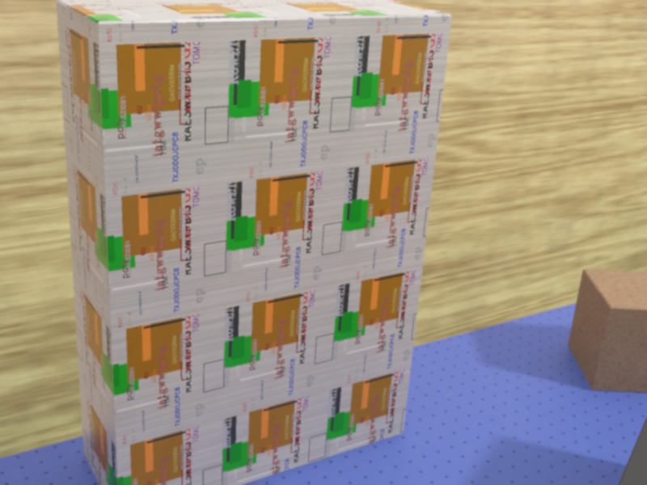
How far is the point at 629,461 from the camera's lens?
0.349 meters

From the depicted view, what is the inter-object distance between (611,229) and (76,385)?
0.730 metres

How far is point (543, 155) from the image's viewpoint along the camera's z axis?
1.017m

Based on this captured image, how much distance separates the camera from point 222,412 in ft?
1.296

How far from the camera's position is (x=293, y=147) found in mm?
362

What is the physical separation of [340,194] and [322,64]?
6.2 centimetres

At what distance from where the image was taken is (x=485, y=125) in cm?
95.0

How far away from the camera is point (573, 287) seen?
1145mm

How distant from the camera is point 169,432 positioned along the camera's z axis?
0.384m

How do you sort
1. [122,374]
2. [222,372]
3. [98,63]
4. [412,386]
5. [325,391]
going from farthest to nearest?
[412,386] → [325,391] → [222,372] → [122,374] → [98,63]

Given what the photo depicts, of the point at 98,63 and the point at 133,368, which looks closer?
the point at 98,63

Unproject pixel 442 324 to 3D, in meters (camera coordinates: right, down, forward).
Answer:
(0.147, 0.101, 1.034)

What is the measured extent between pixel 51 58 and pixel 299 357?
1.294 feet

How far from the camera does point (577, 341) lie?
1.810 feet

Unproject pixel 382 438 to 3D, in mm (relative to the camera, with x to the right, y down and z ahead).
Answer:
(32, 107, 460)

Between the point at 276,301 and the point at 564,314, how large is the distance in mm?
303

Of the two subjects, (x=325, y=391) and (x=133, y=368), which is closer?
(x=133, y=368)

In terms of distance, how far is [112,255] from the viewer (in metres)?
0.337

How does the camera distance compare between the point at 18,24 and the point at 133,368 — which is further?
the point at 18,24

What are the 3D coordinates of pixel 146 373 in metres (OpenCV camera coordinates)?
(-0.077, 0.057, 0.366)

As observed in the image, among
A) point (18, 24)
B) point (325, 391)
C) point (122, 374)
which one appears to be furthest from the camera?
point (18, 24)

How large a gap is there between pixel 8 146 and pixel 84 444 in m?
0.339

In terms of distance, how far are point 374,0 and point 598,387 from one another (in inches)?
10.90
